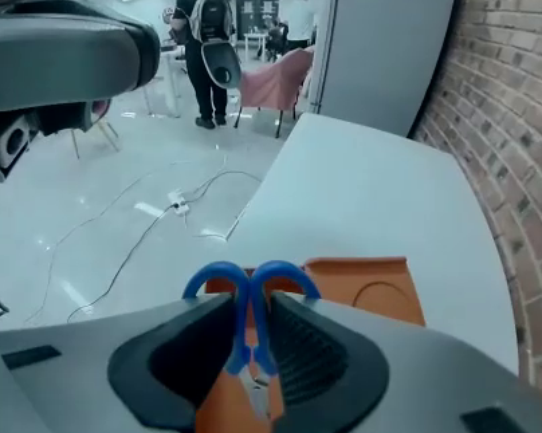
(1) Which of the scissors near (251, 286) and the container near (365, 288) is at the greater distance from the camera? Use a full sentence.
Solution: Of the scissors near (251, 286) and the container near (365, 288), the one sitting further away is the container.
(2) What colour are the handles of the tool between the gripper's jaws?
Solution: Blue.
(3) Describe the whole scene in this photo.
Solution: A gripper with dark jaws is at a pair of blue-handled scissors above an orange tray on a white table. A brick-patterned wall runs along the right side, and cables lie across a shiny pale floor on the left. In the background, a person wearing a backpack stands near some chairs, one with a pink cloth over it.
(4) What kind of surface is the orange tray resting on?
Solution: It is resting on a smooth white tabletop.
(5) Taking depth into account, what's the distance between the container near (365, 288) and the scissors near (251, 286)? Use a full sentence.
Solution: The direct distance between the container near (365, 288) and the scissors near (251, 286) works out to 18.4 centimeters.
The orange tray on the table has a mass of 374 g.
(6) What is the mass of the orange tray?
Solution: The orange tray has a mass of 374 g.
